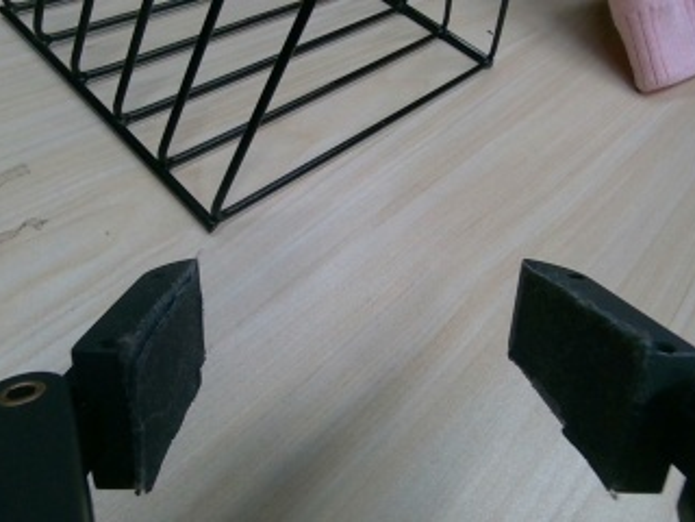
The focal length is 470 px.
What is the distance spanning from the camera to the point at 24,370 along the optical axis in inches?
5.18

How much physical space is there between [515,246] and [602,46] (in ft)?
0.654

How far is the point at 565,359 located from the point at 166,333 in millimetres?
69

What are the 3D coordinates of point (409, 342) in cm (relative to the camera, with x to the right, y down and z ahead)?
(2.1, 2.8, 16.5)

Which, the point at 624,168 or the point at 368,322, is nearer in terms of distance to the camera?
the point at 368,322

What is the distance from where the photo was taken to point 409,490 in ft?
0.452

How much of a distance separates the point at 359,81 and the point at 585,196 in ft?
0.402

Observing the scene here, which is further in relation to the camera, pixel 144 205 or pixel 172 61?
pixel 172 61

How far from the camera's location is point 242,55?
232 mm

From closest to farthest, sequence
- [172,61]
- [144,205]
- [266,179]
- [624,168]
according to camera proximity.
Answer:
[144,205], [266,179], [172,61], [624,168]

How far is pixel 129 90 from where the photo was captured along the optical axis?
0.663 ft

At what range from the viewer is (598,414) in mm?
77

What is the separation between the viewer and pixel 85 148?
179mm

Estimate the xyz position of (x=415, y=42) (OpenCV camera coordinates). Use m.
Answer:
(0.038, -0.123, 0.268)

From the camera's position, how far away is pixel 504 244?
200 mm

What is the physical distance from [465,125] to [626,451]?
0.634 feet

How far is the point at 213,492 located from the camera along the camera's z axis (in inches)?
4.97
